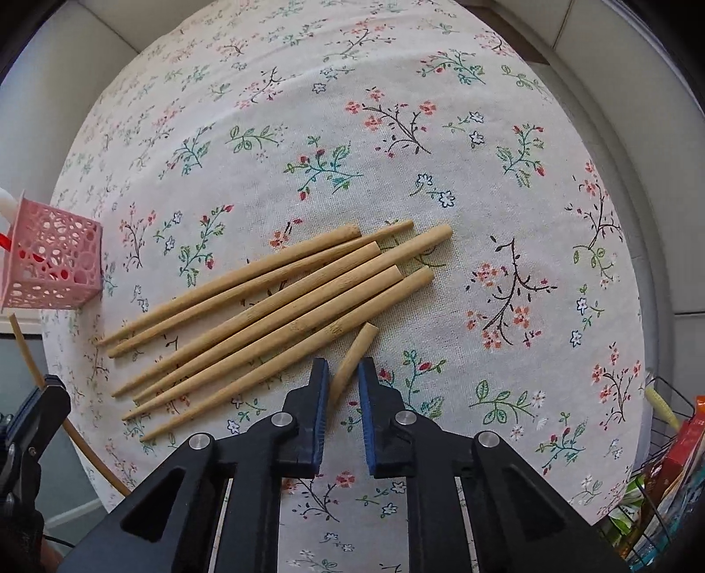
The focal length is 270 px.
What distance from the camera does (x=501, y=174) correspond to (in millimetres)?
118

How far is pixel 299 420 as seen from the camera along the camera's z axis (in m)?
0.082

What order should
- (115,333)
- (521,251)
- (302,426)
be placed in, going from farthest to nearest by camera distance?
(115,333), (521,251), (302,426)

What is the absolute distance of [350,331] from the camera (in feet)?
0.421

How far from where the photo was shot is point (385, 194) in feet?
0.423

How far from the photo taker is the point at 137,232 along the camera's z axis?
0.524ft

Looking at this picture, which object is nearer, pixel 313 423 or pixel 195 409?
pixel 313 423

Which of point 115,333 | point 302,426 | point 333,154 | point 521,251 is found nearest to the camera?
point 302,426

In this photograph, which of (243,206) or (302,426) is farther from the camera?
(243,206)

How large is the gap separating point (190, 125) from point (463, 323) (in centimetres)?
24.3

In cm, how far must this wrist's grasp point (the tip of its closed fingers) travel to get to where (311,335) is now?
2.5

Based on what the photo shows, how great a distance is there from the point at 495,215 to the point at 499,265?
0.026 m

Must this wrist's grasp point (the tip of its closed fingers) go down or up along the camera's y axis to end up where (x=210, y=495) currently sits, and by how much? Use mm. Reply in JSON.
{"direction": "down", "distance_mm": 18}

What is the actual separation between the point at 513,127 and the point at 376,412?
0.172m

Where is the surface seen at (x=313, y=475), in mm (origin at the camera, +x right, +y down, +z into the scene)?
(-9, 52, 67)

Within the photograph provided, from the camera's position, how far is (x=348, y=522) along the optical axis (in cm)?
12.1

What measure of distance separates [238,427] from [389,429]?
0.102 m

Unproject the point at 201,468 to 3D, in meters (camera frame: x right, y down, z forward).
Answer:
(-0.039, 0.046, 0.055)

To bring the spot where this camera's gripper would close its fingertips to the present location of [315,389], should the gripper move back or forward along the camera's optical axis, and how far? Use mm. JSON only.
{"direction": "back", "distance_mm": 31}

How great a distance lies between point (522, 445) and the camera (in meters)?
0.108

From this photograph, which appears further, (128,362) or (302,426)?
(128,362)

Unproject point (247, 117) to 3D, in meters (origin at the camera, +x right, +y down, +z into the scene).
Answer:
(-0.067, -0.125, 0.149)

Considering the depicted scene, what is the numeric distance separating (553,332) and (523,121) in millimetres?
129

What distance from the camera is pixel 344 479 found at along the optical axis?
0.124 m

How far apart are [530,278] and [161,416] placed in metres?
0.246

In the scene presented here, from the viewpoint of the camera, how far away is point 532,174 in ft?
0.374

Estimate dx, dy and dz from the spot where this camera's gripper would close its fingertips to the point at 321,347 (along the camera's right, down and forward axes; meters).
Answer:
(-0.012, -0.012, 0.001)
